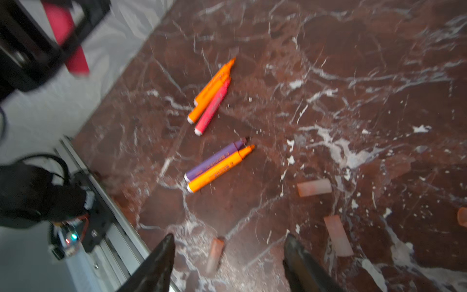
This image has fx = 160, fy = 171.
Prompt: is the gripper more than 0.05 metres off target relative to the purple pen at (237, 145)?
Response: No.

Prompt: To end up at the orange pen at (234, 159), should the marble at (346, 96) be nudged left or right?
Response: Left.

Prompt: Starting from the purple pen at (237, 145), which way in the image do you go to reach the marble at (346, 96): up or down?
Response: Up.

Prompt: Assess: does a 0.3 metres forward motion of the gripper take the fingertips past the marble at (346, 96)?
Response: Yes.

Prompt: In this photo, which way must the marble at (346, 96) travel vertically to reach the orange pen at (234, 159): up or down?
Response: Down.

